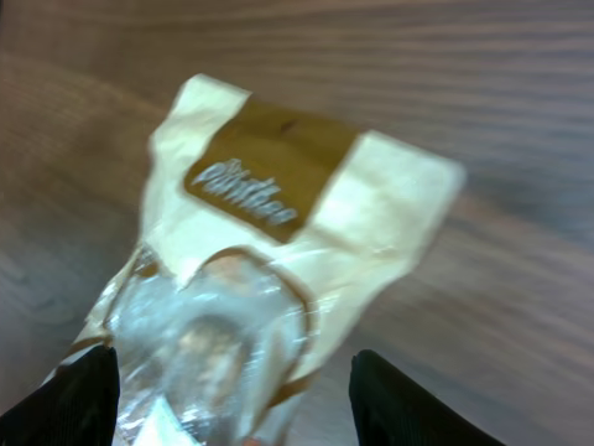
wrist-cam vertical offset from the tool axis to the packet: 0.5cm up.
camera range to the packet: 17.7cm.
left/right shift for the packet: 2.5cm right.
